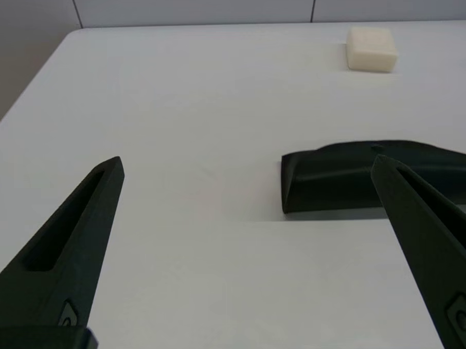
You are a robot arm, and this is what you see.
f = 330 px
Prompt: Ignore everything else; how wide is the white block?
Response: I'd put it at 6.5 cm.

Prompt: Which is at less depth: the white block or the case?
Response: The case is closer to the camera.

